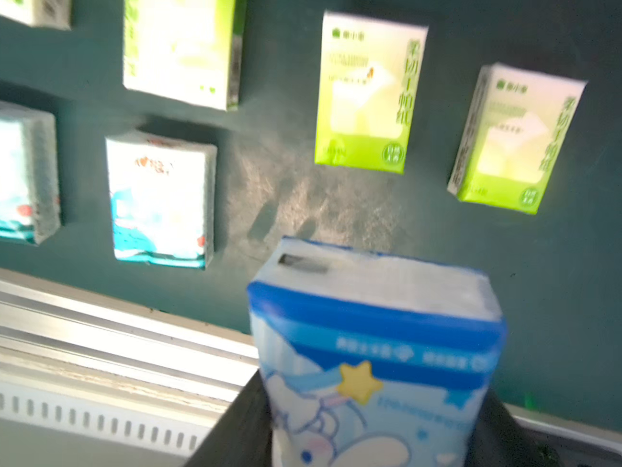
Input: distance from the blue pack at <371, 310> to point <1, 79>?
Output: 25.7 centimeters.
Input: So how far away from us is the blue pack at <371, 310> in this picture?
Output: 7.0 centimeters.
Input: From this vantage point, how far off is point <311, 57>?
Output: 18.6 centimeters.
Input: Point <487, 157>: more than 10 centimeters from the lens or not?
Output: Yes.
